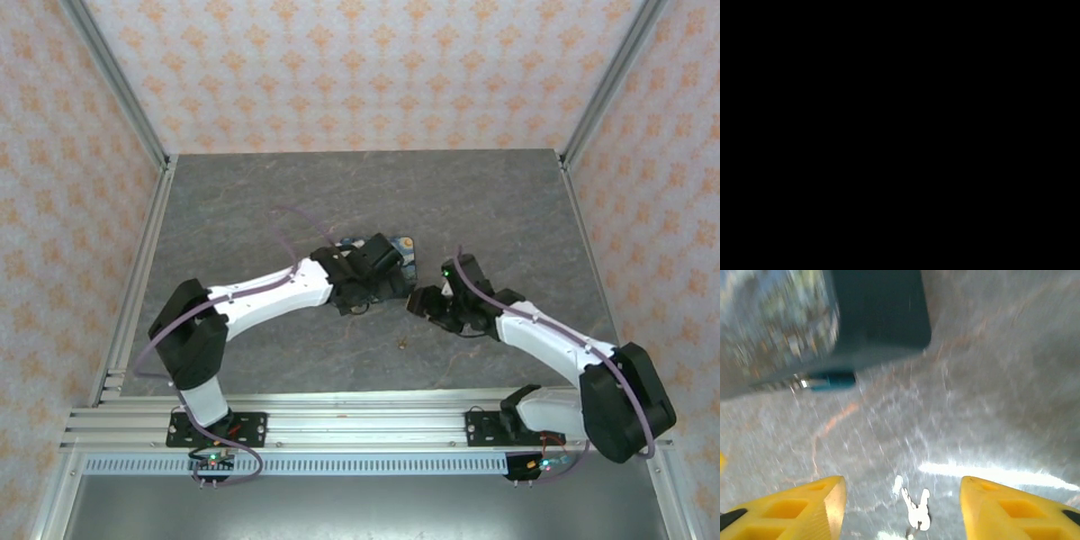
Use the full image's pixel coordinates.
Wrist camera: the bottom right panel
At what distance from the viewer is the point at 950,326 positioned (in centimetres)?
12.7

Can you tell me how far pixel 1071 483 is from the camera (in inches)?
4.19

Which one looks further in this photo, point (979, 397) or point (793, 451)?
point (793, 451)

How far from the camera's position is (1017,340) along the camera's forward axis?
0.109 metres

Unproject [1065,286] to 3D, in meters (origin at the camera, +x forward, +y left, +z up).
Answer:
(0.095, -0.072, 0.051)

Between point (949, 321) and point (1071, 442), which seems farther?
point (949, 321)

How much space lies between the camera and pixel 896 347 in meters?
0.114

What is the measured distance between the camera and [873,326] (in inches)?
3.57

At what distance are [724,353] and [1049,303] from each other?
17.8 cm

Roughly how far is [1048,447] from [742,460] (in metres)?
0.419

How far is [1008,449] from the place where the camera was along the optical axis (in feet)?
0.395

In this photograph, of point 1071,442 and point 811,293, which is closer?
point 811,293

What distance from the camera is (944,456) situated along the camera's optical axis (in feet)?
0.471

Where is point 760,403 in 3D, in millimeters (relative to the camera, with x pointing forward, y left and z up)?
(284, 185, -1)

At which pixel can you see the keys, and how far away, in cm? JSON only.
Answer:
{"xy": [916, 510], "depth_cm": 16.5}

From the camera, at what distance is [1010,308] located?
0.108 metres

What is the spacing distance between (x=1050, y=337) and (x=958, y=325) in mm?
45

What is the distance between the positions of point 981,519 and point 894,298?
0.321 feet
